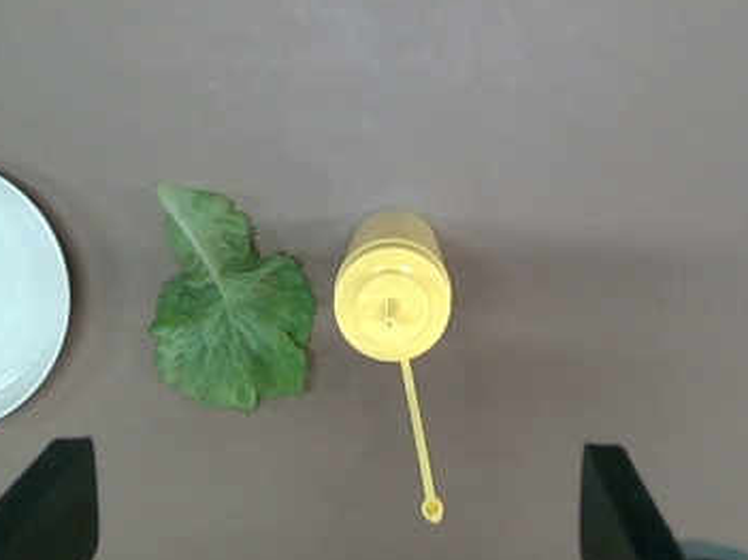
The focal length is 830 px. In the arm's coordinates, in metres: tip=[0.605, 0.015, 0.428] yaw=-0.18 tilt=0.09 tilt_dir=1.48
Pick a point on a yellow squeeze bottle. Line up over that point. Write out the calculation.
Yellow squeeze bottle: at (393, 290)
Where the gripper would land: (380, 270)
Error right in the image ≈ 0.007 m
Error up in the image ≈ -0.010 m
Image right, in the arm's axes = (cos(yaw), sin(yaw)) = (cos(-0.18), sin(-0.18)) = (0.984, -0.179)
Image up, in the arm's axes = (-sin(yaw), cos(yaw)) = (0.179, 0.984)
Move = error right × image right + error up × image up = 0.007 × (0.984, -0.179) + (-0.010) × (0.179, 0.984) = (0.005, -0.011) m
Target = tip + move = (0.605, 0.015) + (0.005, -0.011) = (0.610, 0.004) m
Length of the move = √(0.005² + (-0.011)²) = 0.012 m
Lined up already (within 0.02 m)? 0.012 < 0.02, so yes
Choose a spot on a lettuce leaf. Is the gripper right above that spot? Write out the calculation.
Lettuce leaf: at (233, 322)
Where the gripper would land: (380, 270)
Error right in the image ≈ -0.108 m
Error up in the image ≈ -0.059 m
Image right, in the arm's axes = (cos(yaw), sin(yaw)) = (cos(-0.18), sin(-0.18)) = (0.984, -0.179)
Image up, in the arm's axes = (-sin(yaw), cos(yaw)) = (0.179, 0.984)
Move = error right × image right + error up × image up = -0.108 × (0.984, -0.179) + (-0.059) × (0.179, 0.984) = (-0.117, -0.039) m
Target = tip + move = (0.605, 0.015) + (-0.117, -0.039) = (0.488, -0.024) m
Length of the move = √((-0.117)² + (-0.039)²) = 0.123 m
Lined up (within 0.02 m)? 0.123 ≥ 0.02, so no
